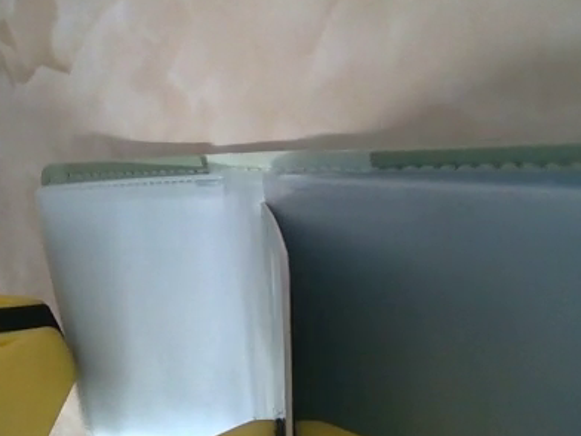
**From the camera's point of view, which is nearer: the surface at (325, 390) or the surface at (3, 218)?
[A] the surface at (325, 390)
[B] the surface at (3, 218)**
A

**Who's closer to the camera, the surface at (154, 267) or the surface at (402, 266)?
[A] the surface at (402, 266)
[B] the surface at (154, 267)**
A

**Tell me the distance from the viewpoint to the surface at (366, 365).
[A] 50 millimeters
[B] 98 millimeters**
B

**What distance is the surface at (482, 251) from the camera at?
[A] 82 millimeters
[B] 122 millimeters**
A

